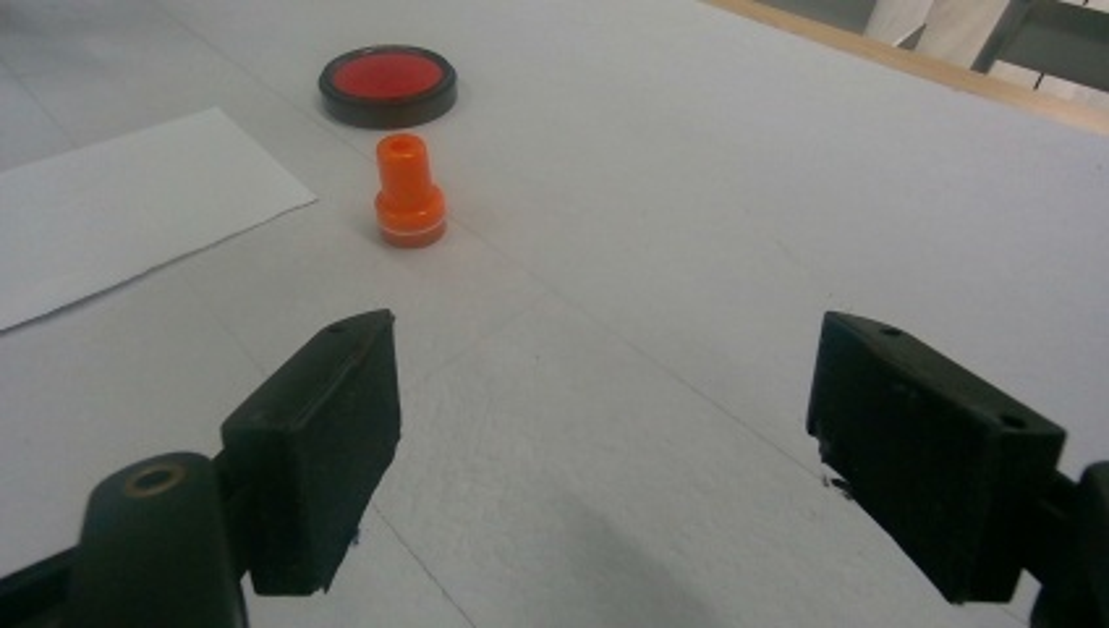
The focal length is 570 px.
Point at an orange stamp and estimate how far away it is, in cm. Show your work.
Location: (409, 192)
Edge pixels: (410, 134), (410, 247)
Span in the image = 247 - 134 = 113 px
Actual span ≈ 4.1 cm
Distance = focal length · actual span / span in the image = 570 · 4.1 / 113 = 20.7 cm
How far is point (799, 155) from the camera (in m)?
0.279
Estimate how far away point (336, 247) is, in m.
0.218
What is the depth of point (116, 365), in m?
0.176
